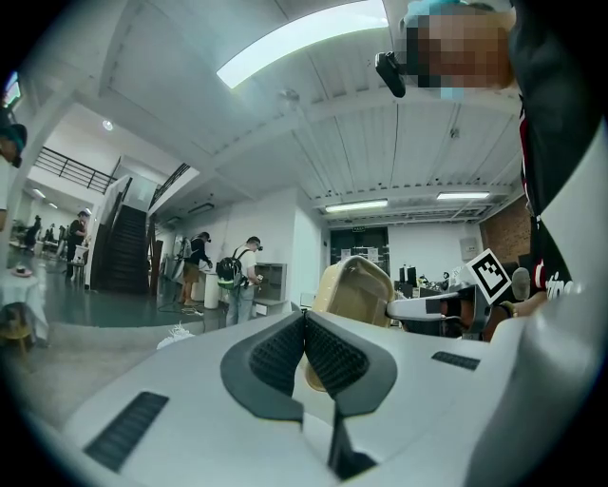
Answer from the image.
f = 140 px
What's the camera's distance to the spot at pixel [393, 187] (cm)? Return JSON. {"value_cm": 270}
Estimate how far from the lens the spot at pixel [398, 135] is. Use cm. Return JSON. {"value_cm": 150}
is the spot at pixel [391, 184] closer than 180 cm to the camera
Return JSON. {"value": false}
